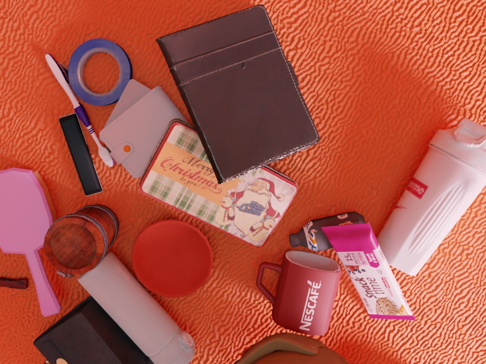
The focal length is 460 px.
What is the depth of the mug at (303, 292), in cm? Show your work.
Edge pixels: (300, 250), (300, 332)
True size across the line of sight ≈ 12.1 cm
Apparent size = 332 − 250 = 82 px
Depth = focal length × true size ÷ apparent size = 460 × 12.1 ÷ 82 = 67.9 cm
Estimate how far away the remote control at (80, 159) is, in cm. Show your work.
Edge pixels: (66, 115), (94, 194)
True size across the line of sight ≈ 12.6 cm
Apparent size = √((94 − 66)² + (194 − 115)²) = 84 px
Depth = focal length × true size ÷ apparent size = 460 × 12.6 ÷ 84 = 69.0 cm
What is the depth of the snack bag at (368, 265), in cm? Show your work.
Edge pixels: (344, 224), (396, 319)
True size across the line of sight ≈ 15.4 cm
Apparent size = √((396 − 344)² + (319 − 224)²) = 108 px
Depth = focal length × true size ÷ apparent size = 460 × 15.4 ÷ 108 = 65.6 cm
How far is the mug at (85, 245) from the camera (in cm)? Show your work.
Edge pixels: (46, 257), (118, 221)
True size across the line of sight ≈ 11.5 cm
Apparent size = √((118 − 46)² + (257 − 221)²) = 80 px
Depth = focal length × true size ÷ apparent size = 460 × 11.5 ÷ 80 = 66.1 cm
